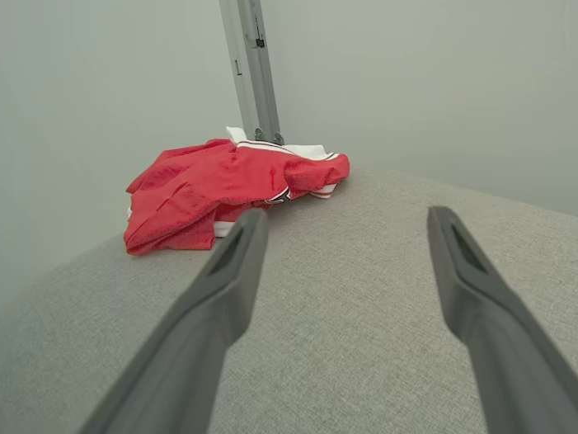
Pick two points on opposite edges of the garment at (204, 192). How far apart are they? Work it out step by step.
True size ~ 25.7 cm
Edges: (129, 220), (324, 150)
Size in the image = sqrt((324 - 129)**2 + (220 - 150)**2) = 207 px
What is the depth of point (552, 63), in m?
0.649
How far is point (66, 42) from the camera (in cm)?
70.3
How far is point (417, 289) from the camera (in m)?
0.347
